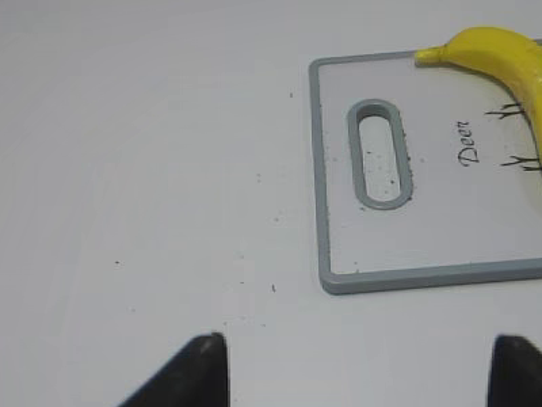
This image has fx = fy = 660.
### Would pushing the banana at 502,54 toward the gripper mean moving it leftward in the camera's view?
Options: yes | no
yes

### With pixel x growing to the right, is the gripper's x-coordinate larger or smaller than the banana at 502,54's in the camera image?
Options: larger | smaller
smaller

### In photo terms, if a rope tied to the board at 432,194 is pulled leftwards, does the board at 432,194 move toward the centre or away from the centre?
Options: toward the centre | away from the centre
toward the centre

